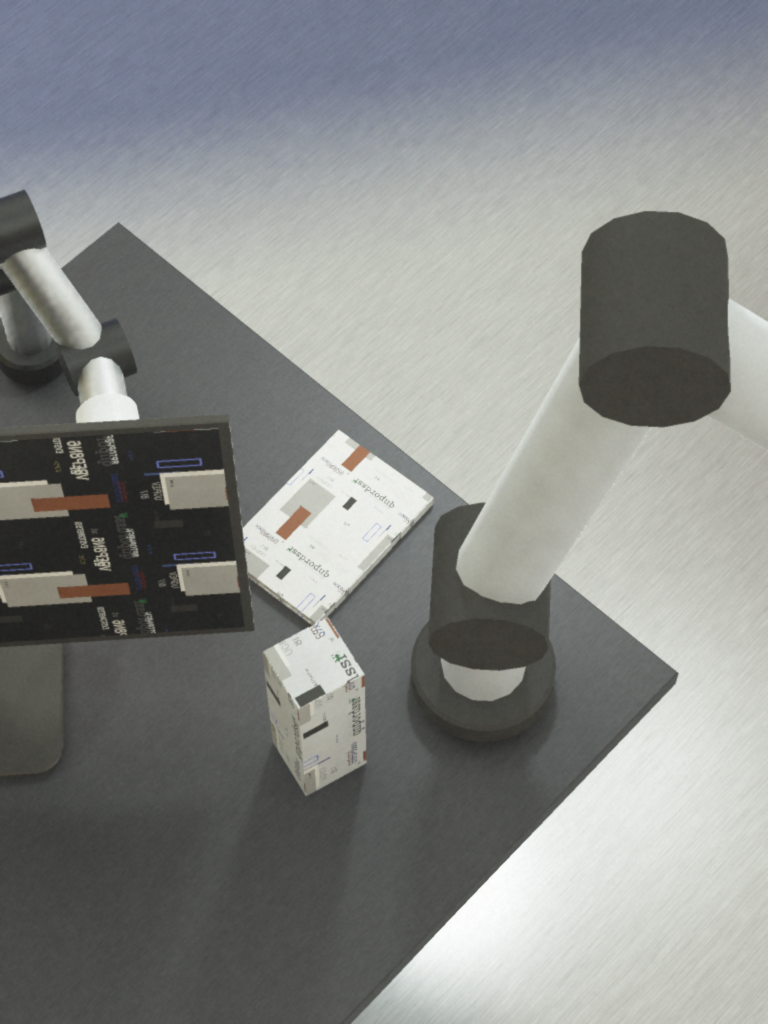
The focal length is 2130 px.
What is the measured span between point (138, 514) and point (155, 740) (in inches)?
14.53

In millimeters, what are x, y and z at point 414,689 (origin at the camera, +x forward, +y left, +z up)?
(2100, -30, -175)

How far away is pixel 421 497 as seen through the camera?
221.1 cm

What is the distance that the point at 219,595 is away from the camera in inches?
76.42

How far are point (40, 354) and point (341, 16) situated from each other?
158.1 centimetres

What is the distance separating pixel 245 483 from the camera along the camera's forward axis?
2235mm

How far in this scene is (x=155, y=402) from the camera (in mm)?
2284

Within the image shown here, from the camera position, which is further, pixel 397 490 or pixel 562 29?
pixel 562 29

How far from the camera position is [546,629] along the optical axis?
1.916m

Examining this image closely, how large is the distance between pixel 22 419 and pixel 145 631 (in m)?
0.385

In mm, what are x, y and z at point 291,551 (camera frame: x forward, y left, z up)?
(2180, 95, -40)

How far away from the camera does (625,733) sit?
83.27 inches

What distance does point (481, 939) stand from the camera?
2.870m

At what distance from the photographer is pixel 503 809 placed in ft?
6.752

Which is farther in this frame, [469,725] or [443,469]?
[443,469]

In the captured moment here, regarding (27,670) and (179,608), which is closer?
(179,608)

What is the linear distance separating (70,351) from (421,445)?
3.823 ft

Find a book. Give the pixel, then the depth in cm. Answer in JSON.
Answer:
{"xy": [330, 527], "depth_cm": 219.4}
